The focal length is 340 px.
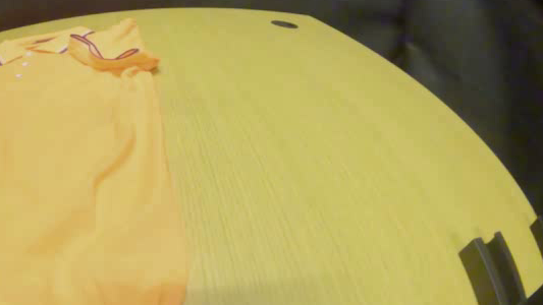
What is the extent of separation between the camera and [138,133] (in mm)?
256

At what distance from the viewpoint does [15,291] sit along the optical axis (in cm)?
11.9

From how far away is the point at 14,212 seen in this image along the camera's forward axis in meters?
0.161

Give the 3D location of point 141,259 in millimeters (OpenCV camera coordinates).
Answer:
(-71, 69, 162)

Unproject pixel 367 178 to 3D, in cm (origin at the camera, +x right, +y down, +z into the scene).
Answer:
(8.5, 2.0, 27.6)

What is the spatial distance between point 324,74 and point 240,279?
353 mm

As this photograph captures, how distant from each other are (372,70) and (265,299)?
470 mm

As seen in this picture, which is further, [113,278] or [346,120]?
[346,120]

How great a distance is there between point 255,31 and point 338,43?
0.168m

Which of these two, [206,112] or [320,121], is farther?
[320,121]

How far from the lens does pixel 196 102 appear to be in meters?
0.316

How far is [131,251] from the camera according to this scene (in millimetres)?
165

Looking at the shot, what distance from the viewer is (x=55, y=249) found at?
150 millimetres

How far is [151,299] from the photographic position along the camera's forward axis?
145mm

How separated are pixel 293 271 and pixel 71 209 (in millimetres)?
149

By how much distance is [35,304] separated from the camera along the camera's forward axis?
0.388 ft

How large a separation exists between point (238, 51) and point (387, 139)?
9.82 inches

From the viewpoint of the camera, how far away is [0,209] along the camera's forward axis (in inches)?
6.28

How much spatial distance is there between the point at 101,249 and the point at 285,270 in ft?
0.365

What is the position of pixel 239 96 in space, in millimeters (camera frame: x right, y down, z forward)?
(-29, -67, 342)

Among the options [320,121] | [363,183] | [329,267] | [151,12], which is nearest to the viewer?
[329,267]

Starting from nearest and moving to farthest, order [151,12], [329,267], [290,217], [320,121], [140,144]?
[329,267]
[290,217]
[140,144]
[320,121]
[151,12]

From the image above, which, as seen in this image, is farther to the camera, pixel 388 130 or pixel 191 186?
pixel 388 130
